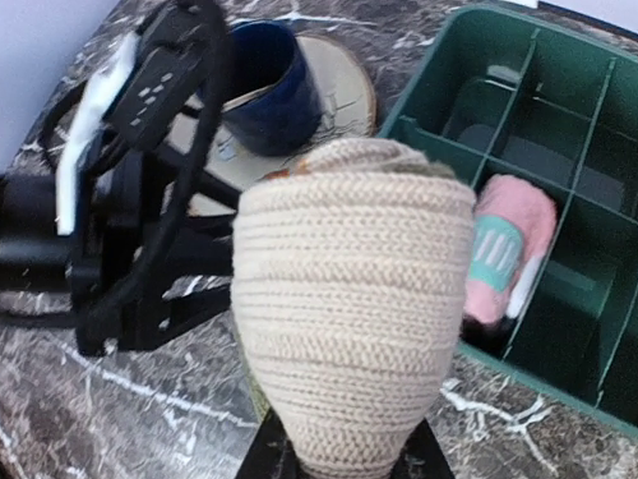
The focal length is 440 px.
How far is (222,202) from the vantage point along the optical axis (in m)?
0.229

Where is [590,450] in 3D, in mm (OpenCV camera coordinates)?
(188, 145, 238)

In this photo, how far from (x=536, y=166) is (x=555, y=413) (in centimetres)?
18.8

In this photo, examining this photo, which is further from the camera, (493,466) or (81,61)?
(81,61)

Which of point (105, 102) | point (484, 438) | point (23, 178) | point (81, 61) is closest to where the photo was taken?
point (105, 102)

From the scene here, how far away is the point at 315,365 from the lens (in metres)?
0.060

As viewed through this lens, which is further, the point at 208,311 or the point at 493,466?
the point at 493,466

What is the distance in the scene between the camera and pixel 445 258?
60 millimetres

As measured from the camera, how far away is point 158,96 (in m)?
0.137

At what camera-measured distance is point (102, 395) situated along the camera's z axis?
14.37 inches

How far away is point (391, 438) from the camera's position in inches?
2.36

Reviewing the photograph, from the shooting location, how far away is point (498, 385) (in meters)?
0.274

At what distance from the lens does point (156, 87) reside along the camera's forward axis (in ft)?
0.444

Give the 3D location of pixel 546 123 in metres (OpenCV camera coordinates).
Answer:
(0.188, -0.099, 0.321)

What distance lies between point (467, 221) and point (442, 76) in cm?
27.8

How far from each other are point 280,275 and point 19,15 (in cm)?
72.4

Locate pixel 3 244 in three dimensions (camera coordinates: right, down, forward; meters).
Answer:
(-0.131, 0.000, 0.150)

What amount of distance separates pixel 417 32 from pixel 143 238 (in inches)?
13.50

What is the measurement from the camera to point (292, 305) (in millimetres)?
61

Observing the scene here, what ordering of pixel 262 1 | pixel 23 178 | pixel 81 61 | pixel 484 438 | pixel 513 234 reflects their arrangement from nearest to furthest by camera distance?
pixel 23 178
pixel 513 234
pixel 484 438
pixel 262 1
pixel 81 61

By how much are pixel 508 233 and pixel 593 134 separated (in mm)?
152

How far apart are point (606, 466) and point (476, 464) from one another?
97 mm

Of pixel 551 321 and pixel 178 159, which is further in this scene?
pixel 551 321
